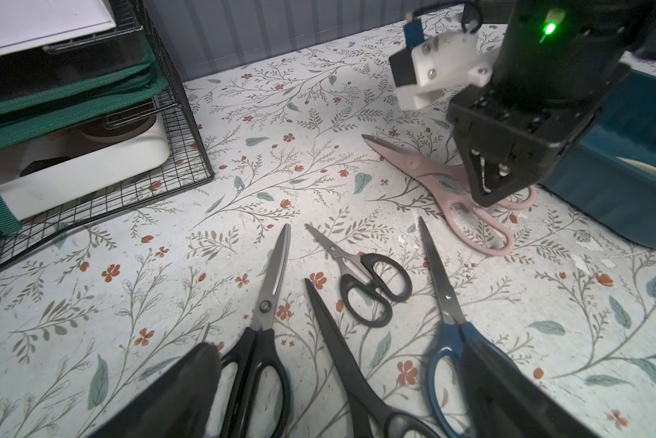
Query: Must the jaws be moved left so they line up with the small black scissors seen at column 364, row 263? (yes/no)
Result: no
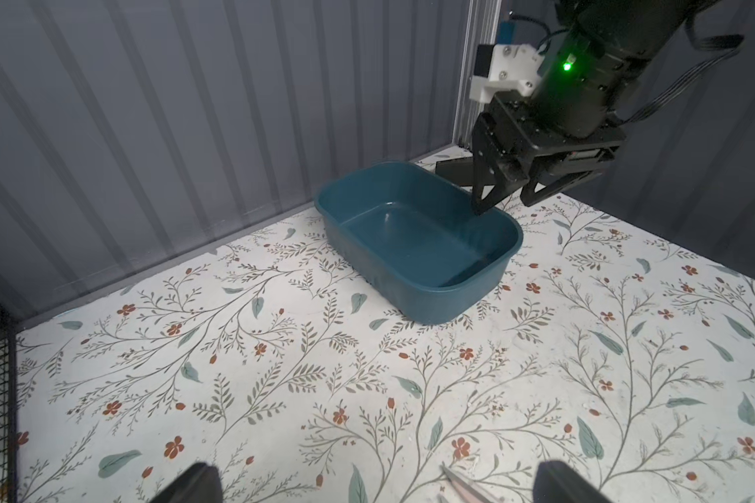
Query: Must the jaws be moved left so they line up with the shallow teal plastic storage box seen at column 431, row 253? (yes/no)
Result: no
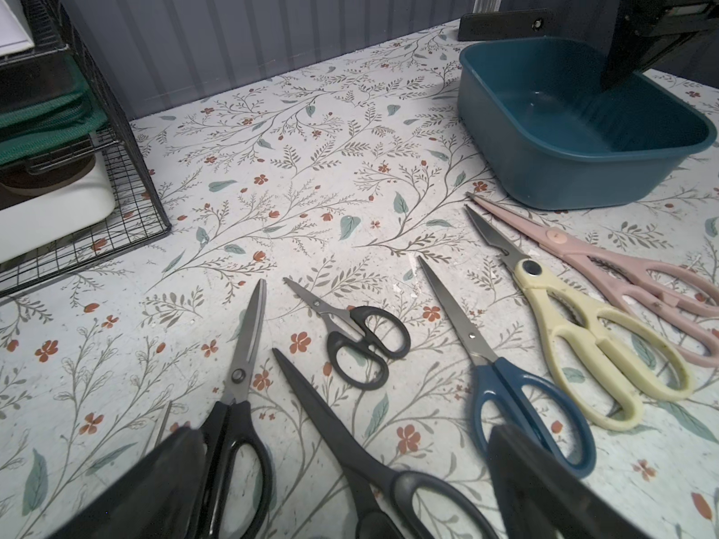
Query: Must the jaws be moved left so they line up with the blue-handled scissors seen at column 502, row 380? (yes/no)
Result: no
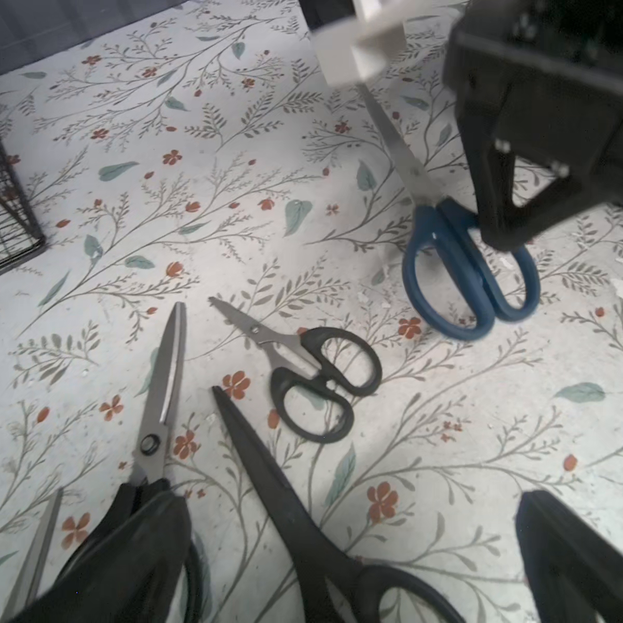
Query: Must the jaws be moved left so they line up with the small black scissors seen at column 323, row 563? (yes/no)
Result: yes
